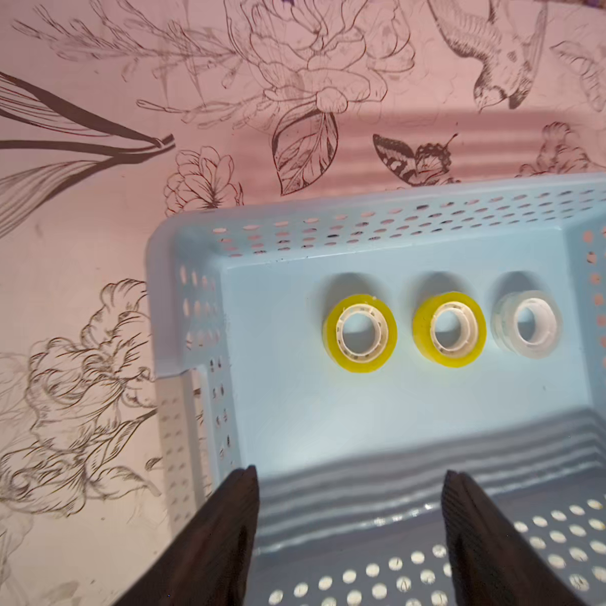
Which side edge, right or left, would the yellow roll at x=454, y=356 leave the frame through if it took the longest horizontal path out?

Left.

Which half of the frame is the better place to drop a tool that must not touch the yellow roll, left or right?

Left.

